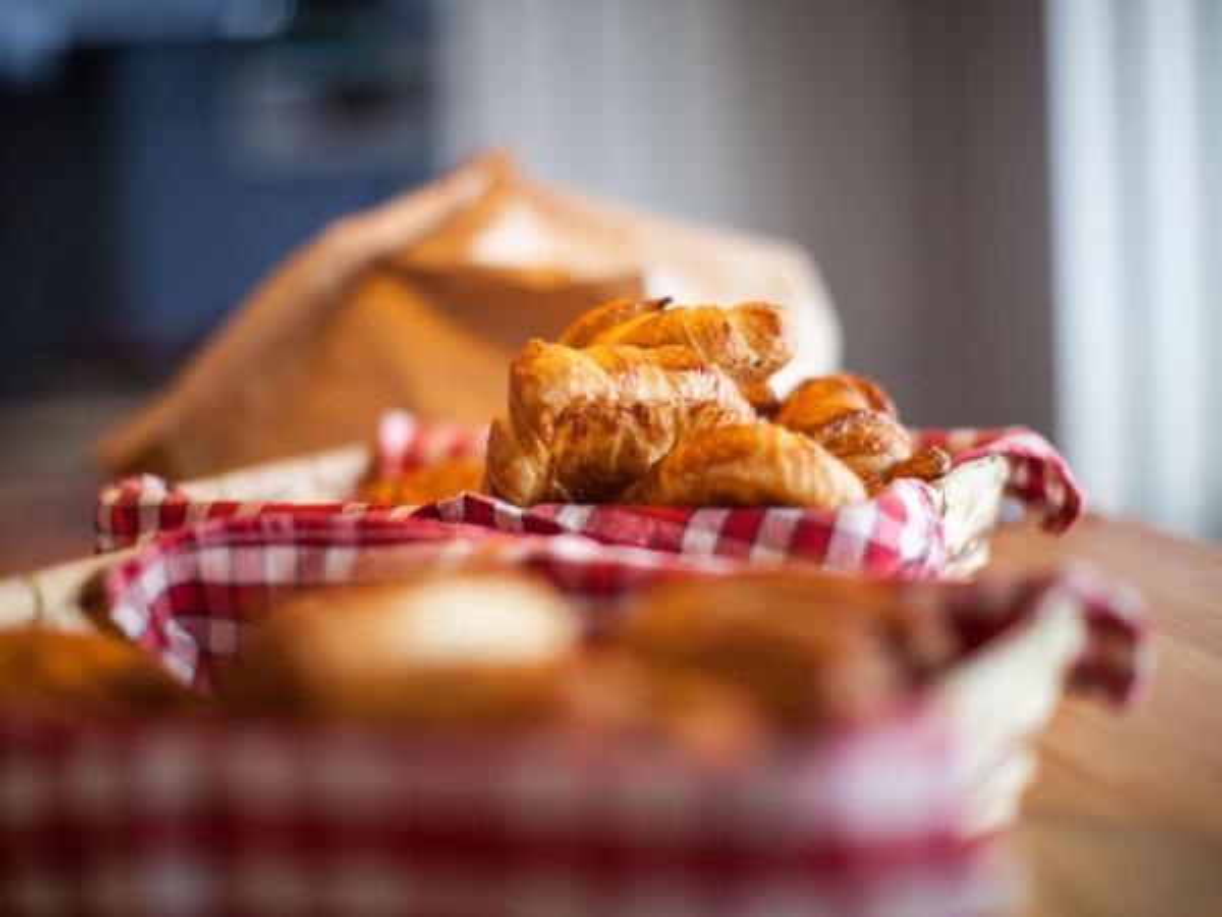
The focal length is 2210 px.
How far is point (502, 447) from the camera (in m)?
0.70
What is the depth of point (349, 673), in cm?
47.0
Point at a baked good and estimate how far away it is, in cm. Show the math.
Position in the image: (412, 653)
Opposite edges: (237, 669), (575, 640)
Size in pixels = √((575 - 237)² + (669 - 640)²) = 339 px
True size ≈ 7.3 cm
Distance = focal length · true size / size in pixels = 2210 · 7.3 / 339 = 47.6 cm
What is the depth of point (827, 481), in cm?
63.3
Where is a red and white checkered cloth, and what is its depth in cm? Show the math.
Position in the image: (701, 534)
Opposite edges: (98, 502), (1076, 510)
Size in pixels = √((1076 - 98)² + (510 - 502)²) = 978 px
True size ≈ 28.4 cm
Distance = focal length · true size / size in pixels = 2210 · 28.4 / 978 = 64.2 cm
